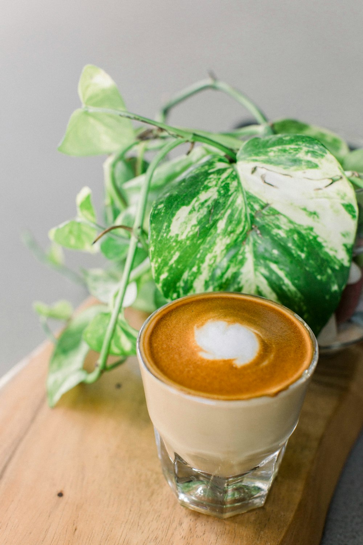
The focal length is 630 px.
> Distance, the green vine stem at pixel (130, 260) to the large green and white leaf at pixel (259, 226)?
approx. 0.069 metres
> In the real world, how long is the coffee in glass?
approx. 0.094 metres
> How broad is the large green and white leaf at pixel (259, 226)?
approx. 0.099 metres
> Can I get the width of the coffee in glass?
approx. 0.067 metres
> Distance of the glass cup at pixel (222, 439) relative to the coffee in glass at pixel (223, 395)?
approx. 0.021 metres
